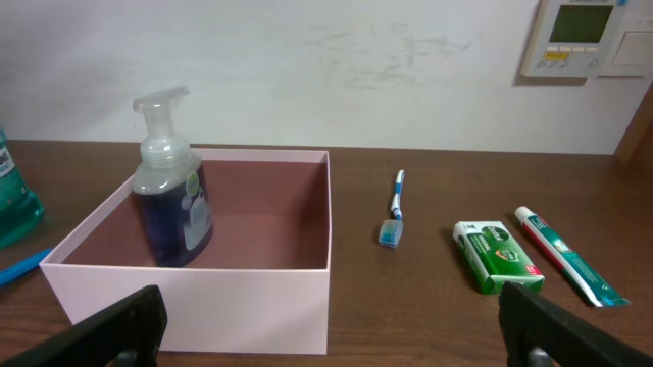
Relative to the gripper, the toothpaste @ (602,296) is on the right.
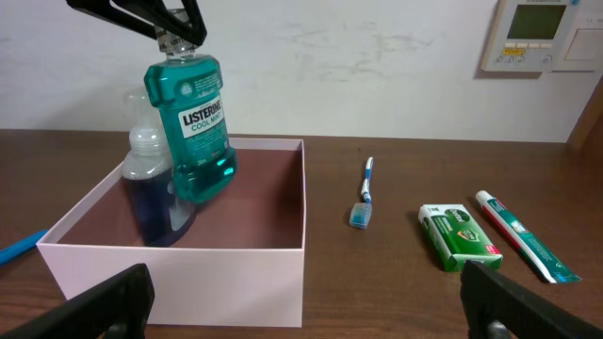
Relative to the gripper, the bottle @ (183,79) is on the left.
